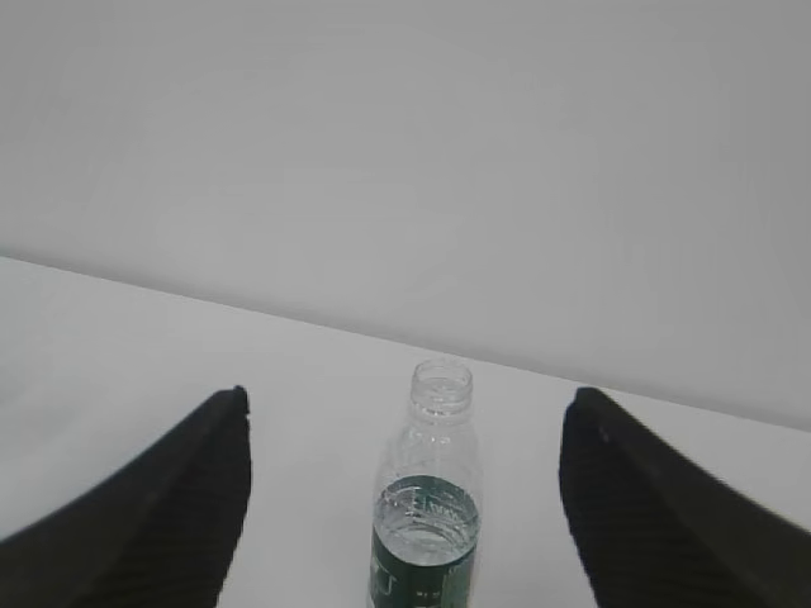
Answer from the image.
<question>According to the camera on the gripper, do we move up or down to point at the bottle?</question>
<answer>Down.</answer>
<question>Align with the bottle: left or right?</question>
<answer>Right.</answer>
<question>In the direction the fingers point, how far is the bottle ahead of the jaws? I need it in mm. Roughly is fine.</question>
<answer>135 mm.</answer>
